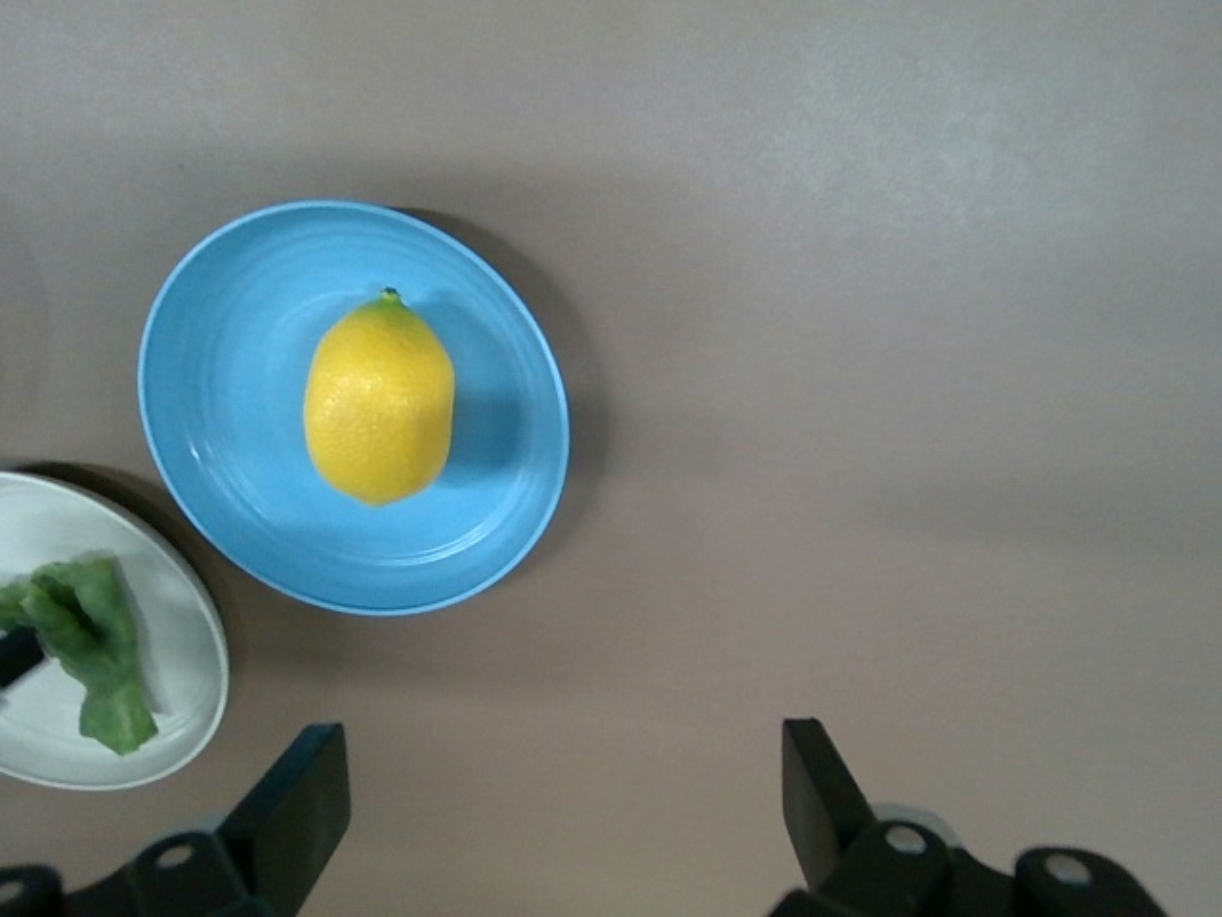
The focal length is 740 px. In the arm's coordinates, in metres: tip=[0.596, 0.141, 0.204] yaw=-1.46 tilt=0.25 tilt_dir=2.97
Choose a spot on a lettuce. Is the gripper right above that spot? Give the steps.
Lettuce: pixel (88, 640)
Spot straight below the gripper: (617, 438)
Error right in the image ≈ -0.280 m
Error up in the image ≈ -0.108 m
Image right, in the arm's axes = (cos(yaw), sin(yaw)) = (cos(-1.46), sin(-1.46)) = (0.111, -0.994)
Image up, in the arm's axes = (-sin(yaw), cos(yaw)) = (0.994, 0.111)
Move = error right * image right + error up * image up = -0.280 * (0.111, -0.994) + (-0.108) * (0.994, 0.111) = (-0.138, 0.266) m
Target = tip + move = (0.596, 0.141) + (-0.138, 0.266) = (0.458, 0.407) m
Length of the move = sqrt((-0.138)^2 + 0.266^2) = 0.300 m
Lined up (within 0.02 m)? 0.300 >= 0.02, so no
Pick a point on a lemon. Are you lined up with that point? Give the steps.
Lemon: pixel (382, 404)
Spot straight below the gripper: (617, 438)
Error right in the image ≈ -0.089 m
Error up in the image ≈ 0.034 m
Image right, in the arm's axes = (cos(yaw), sin(yaw)) = (cos(-1.46), sin(-1.46)) = (0.111, -0.994)
Image up, in the arm's axes = (-sin(yaw), cos(yaw)) = (0.994, 0.111)
Move = error right * image right + error up * image up = -0.089 * (0.111, -0.994) + 0.034 * (0.994, 0.111) = (0.024, 0.092) m
Target = tip + move = (0.596, 0.141) + (0.024, 0.092) = (0.620, 0.233) m
Length of the move = sqrt(0.024^2 + 0.092^2) = 0.095 m
Lined up (within 0.02 m)? 0.095 >= 0.02, so no
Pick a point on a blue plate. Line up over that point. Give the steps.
Blue plate: pixel (218, 383)
Spot straight below the gripper: (617, 438)
Error right in the image ≈ -0.185 m
Error up in the image ≈ 0.031 m
Image right, in the arm's axes = (cos(yaw), sin(yaw)) = (cos(-1.46), sin(-1.46)) = (0.111, -0.994)
Image up, in the arm's axes = (-sin(yaw), cos(yaw)) = (0.994, 0.111)
Move = error right * image right + error up * image up = -0.185 * (0.111, -0.994) + 0.031 * (0.994, 0.111) = (0.010, 0.187) m
Target = tip + move = (0.596, 0.141) + (0.010, 0.187) = (0.606, 0.328) m
Length of the move = sqrt(0.010^2 + 0.187^2) = 0.187 m
Lined up to begin with (within 0.02 m)? 0.187 >= 0.02, so no
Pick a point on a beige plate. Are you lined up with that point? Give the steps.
Beige plate: pixel (161, 633)
Spot straight below the gripper: (617, 438)
Error right in the image ≈ -0.247 m
Error up in the image ≈ -0.109 m
Image right, in the arm's axes = (cos(yaw), sin(yaw)) = (cos(-1.46), sin(-1.46)) = (0.111, -0.994)
Image up, in the arm's axes = (-sin(yaw), cos(yaw)) = (0.994, 0.111)
Move = error right * image right + error up * image up = -0.247 * (0.111, -0.994) + (-0.109) * (0.994, 0.111) = (-0.136, 0.233) m
Target = tip + move = (0.596, 0.141) + (-0.136, 0.233) = (0.460, 0.374) m
Length of the move = sqrt((-0.136)^2 + 0.233^2) = 0.270 m
Lined up (within 0.02 m)? 0.270 >= 0.02, so no
